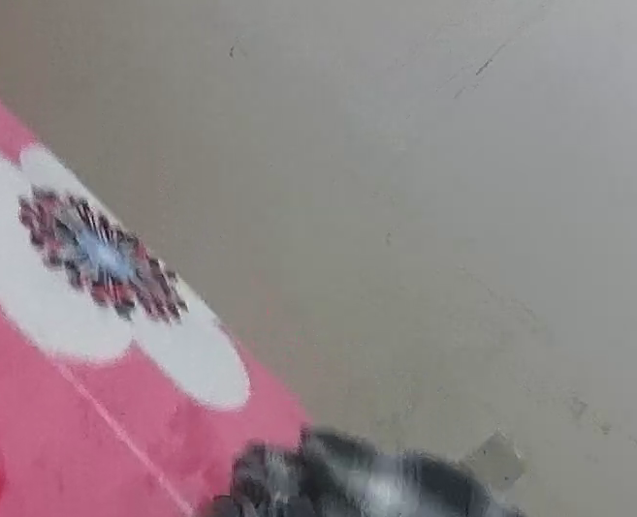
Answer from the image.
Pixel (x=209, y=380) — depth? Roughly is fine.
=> 44 centimetres
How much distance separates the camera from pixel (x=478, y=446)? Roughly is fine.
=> 116 centimetres
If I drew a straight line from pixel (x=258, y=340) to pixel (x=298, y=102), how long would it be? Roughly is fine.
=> 43 centimetres
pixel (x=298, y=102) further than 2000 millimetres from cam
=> nope
